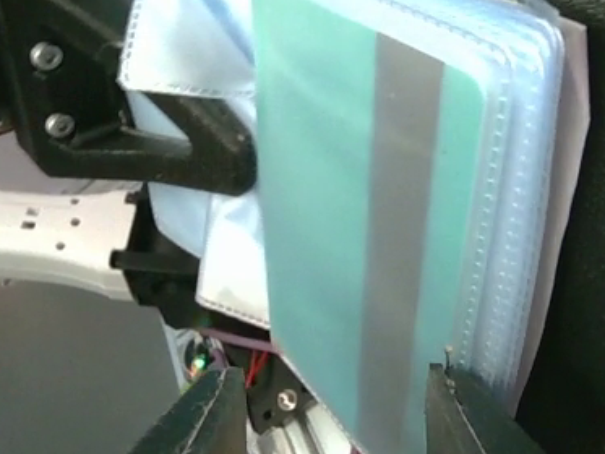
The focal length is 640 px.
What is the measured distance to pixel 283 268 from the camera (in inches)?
5.36

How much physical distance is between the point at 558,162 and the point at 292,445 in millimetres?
423

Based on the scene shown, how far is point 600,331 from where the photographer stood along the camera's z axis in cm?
9.0

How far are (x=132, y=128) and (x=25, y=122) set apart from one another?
1.12 inches

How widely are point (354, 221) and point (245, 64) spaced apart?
0.04 meters

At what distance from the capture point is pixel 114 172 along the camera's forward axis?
0.570 ft

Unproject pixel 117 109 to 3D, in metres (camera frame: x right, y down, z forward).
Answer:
(-0.052, -0.033, 0.179)

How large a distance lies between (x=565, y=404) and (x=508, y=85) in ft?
0.17

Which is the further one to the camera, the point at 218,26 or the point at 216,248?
the point at 216,248

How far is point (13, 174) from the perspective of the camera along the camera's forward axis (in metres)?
0.73

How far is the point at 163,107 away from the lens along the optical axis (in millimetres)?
147

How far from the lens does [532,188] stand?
0.255 ft

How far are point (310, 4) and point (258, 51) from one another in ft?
0.06

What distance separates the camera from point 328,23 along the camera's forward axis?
0.312ft

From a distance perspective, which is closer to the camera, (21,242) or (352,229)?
(352,229)

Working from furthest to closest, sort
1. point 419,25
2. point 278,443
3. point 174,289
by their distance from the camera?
point 278,443, point 174,289, point 419,25

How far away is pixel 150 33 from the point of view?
12.6 centimetres

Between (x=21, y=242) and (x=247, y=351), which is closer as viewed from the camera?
(x=21, y=242)

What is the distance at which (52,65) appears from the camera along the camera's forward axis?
0.16 metres

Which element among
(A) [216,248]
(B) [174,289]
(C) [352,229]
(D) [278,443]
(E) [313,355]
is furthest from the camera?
(D) [278,443]

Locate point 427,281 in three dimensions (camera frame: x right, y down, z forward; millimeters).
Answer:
(19, 8, 95)

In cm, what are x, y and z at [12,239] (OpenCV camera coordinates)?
(-18.6, 0.7, 41.9)

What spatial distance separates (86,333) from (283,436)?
0.26 metres
